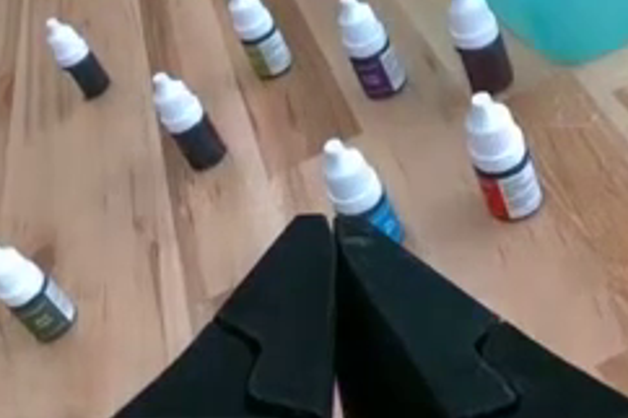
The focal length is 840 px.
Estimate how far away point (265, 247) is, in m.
0.327
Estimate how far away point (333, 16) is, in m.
0.430
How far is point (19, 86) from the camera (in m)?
0.515
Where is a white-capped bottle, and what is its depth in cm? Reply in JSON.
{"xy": [507, 175], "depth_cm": 27.5}
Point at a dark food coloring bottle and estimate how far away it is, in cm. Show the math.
Pixel: (177, 105)
Endpoints: (157, 73), (211, 165)
Span in pixels = sqrt((211 - 157)^2 + (165 - 73)^2) = 107 px
Physical span: about 4.7 cm
Distance = focal length * physical span / span in pixels = 840 * 4.7 / 107 = 36.9 cm
